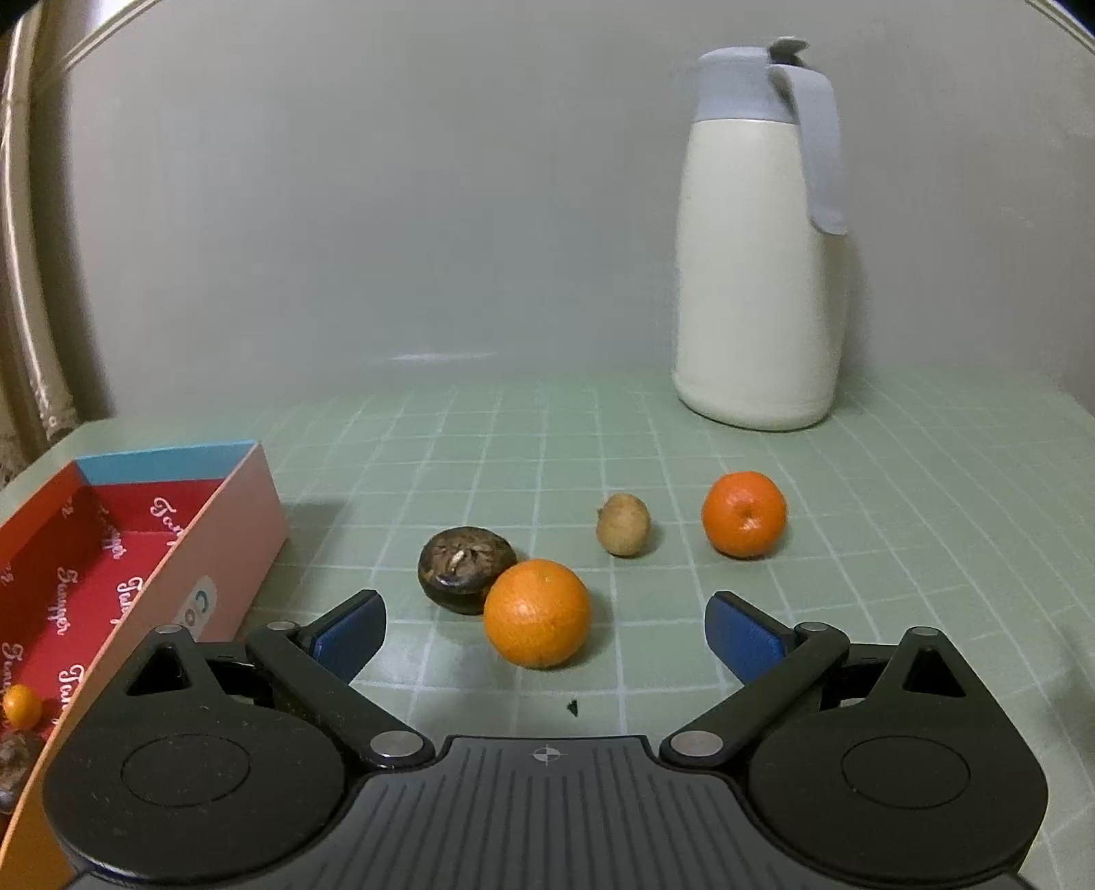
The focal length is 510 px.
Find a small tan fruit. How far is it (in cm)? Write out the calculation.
Location: (621, 524)
Endpoints: (619, 557), (628, 493)
Span in pixels = sqrt((628 - 619)**2 + (557 - 493)**2) = 65 px
Real span ~ 2.8 cm
Distance = focal length * real span / span in pixels = 510 * 2.8 / 65 = 22.0 cm
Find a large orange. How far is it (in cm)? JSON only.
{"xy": [538, 613], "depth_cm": 15.9}
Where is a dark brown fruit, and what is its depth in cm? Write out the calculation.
Location: (466, 569)
Endpoints: (433, 599), (489, 530)
Span in pixels = sqrt((489 - 433)**2 + (599 - 530)**2) = 89 px
Real span ~ 3.5 cm
Distance = focal length * real span / span in pixels = 510 * 3.5 / 89 = 20.1 cm
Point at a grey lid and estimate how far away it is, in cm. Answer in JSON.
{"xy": [742, 89], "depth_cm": 22.4}
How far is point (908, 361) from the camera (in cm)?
40.0
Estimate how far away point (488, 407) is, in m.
0.376
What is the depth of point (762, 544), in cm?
20.2
